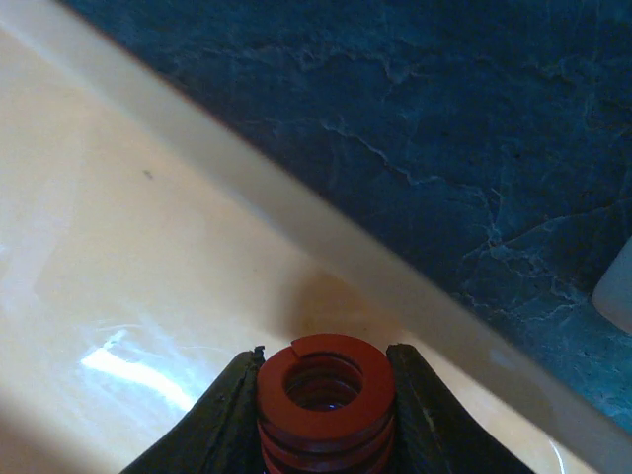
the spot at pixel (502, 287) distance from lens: 10.7 cm
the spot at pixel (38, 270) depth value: 10.9 cm
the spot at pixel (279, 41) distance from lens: 9.6 cm
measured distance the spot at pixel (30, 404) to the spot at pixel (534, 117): 16.7 cm
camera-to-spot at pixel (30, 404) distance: 11.7 cm
